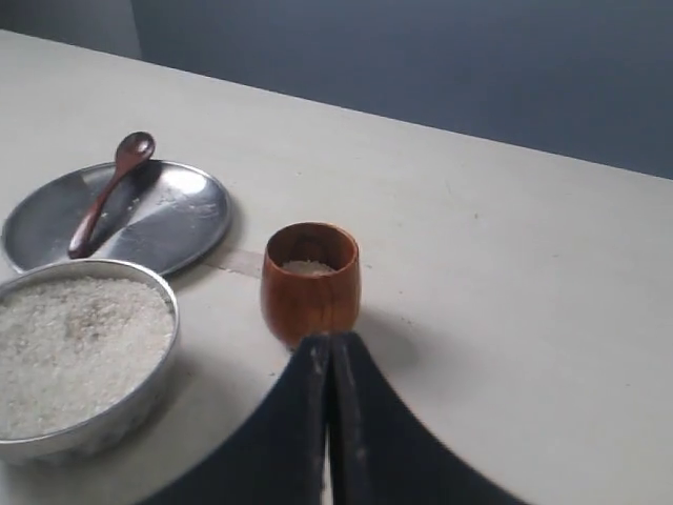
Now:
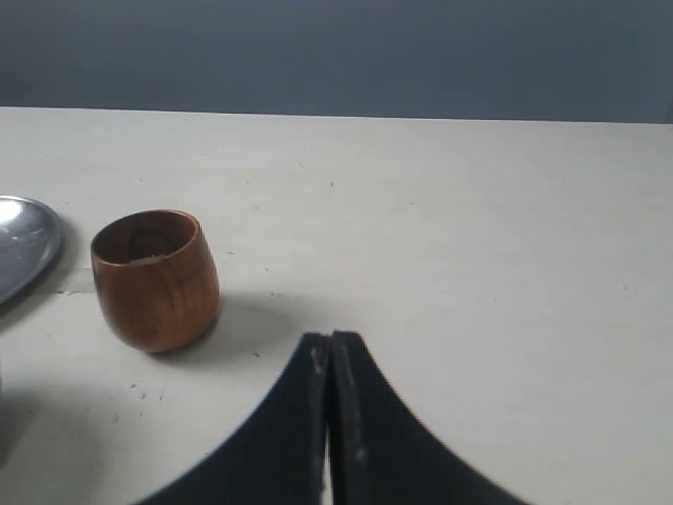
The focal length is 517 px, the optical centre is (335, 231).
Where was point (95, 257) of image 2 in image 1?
[267, 257]
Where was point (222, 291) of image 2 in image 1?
[358, 304]
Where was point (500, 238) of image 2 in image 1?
[647, 318]
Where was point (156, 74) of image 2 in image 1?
[323, 63]
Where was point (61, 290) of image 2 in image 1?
[223, 267]
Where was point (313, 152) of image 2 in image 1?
[463, 177]
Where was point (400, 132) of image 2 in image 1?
[557, 172]
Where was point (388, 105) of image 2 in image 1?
[545, 133]
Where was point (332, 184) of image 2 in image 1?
[477, 217]
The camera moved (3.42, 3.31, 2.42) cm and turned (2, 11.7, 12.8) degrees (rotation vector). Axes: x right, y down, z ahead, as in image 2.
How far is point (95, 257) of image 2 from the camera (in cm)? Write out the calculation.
Match in image 1: (267, 257)
Lens distortion: small
With the camera's turn undone = (267, 257) rotated by (-2, -11.7, -12.8) degrees = (166, 304)
Disparity in x = 166 - 95 = 71 px
Pixels from centre = 166 - 335 = -169 px
Depth = (focal length * move right - pixels from centre * move ahead) / disparity = (517 * 3.42 - (-169) * 2.42) / 71 = (1768.14 - (-408.98)) / 71 = 2177.12 / 71 = 30.7 cm
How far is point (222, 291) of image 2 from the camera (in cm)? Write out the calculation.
Match in image 1: (358, 304)
Lens distortion: small
With the camera's turn undone = (358, 304) rotated by (-2, -11.7, -12.8) degrees = (270, 328)
Disparity in x = 270 - 222 = 48 px
Pixels from centre = 270 - 335 = -65 px
Depth = (focal length * move right - pixels from centre * move ahead) / disparity = (517 * 3.42 - (-65) * 2.42) / 48 = (1768.14 - (-157.3)) / 48 = 1925.44 / 48 = 40.1 cm
